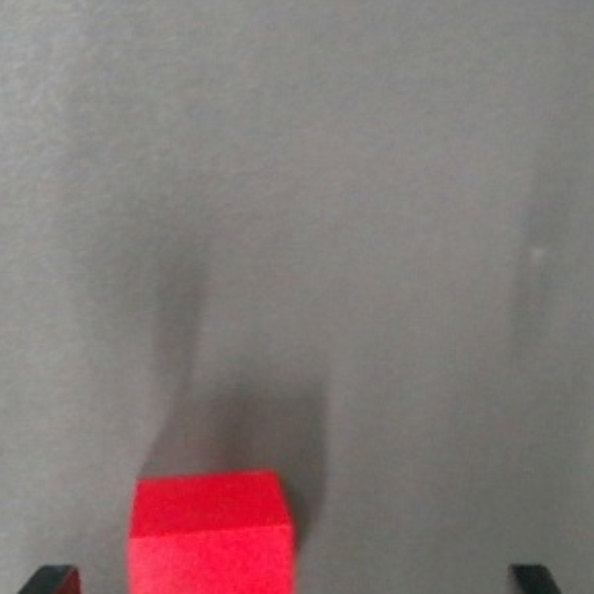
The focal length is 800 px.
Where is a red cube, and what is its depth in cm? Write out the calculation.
Pixel: (208, 533)
Endpoints: (131, 584), (293, 572)
Size in the image = sqrt((293 - 131)^2 + (584 - 572)^2) = 162 px
Physical size: about 3.3 cm
Depth = focal length * physical size / size in the image = 800 * 3.3 / 162 = 16.3 cm
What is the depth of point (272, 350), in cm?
19.9
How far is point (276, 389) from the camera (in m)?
0.201
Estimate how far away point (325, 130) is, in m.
0.193
